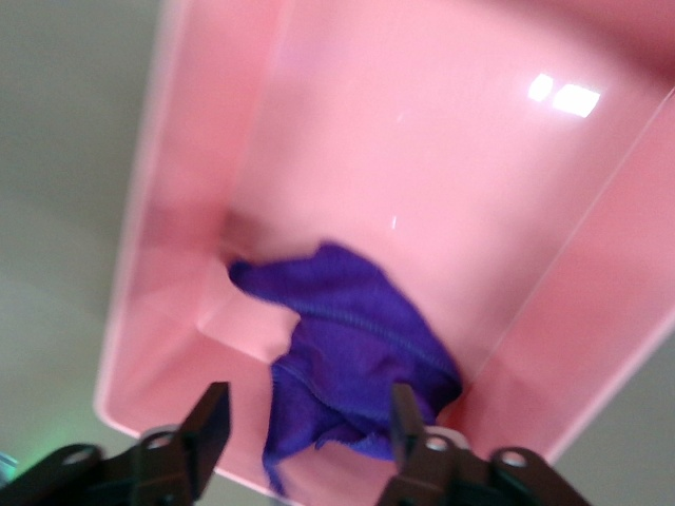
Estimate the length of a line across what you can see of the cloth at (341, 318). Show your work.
True size ≈ 14.8 cm
Edges: (327, 243), (369, 457)
Size in the image = √((369 − 327)² + (457 − 243)²) = 218 px
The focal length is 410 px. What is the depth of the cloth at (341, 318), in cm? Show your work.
Distance from the camera = focal length × true size / size in the image = 410 × 14.8 / 218 = 27.8 cm
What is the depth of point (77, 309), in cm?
35.5
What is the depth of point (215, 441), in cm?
14.6
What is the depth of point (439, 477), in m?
0.098
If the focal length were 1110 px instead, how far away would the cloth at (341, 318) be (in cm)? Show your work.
Distance from the camera = focal length × true size / size in the image = 1110 × 14.8 / 218 = 75.4 cm
